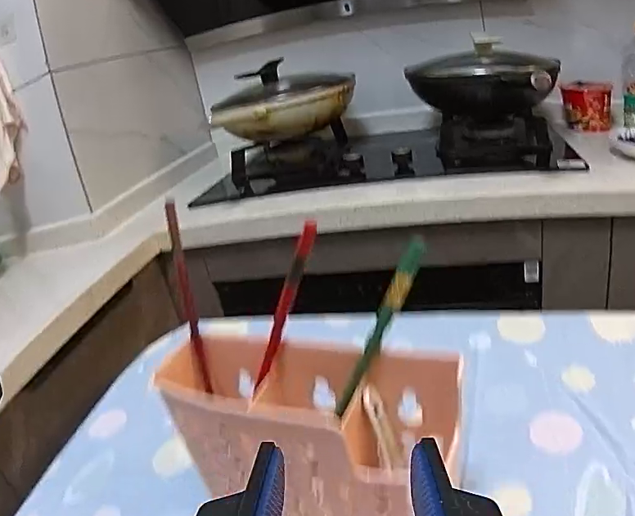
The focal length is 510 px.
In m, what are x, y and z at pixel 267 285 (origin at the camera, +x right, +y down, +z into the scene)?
(-0.090, 0.050, 0.927)

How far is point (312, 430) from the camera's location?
0.815 ft

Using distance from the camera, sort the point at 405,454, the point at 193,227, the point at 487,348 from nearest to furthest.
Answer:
the point at 405,454
the point at 487,348
the point at 193,227

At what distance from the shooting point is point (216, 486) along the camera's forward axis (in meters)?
0.332

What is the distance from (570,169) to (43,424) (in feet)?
3.032

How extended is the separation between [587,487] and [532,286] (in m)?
0.530

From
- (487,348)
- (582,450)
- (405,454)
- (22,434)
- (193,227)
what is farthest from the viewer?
(193,227)

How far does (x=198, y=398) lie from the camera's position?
28.1 cm

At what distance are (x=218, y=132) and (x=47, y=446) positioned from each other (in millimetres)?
1049

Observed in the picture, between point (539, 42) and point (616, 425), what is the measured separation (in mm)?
1076

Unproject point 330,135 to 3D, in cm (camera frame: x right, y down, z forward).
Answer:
(2.8, -29.8, 120.5)

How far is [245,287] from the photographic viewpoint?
0.942 meters

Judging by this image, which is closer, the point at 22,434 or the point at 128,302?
the point at 22,434

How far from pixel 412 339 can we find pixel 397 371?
0.243 m

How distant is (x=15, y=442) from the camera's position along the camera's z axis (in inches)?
22.18

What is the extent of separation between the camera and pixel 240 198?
967mm

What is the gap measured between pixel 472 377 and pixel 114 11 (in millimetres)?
1084

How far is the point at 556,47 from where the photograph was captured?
1.114 meters

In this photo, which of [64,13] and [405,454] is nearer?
[405,454]

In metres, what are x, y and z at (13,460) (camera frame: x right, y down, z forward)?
(-0.413, 0.253, 0.551)

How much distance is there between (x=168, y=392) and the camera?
292 mm

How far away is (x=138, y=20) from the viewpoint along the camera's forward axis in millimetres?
1112

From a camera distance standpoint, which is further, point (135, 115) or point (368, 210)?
point (135, 115)
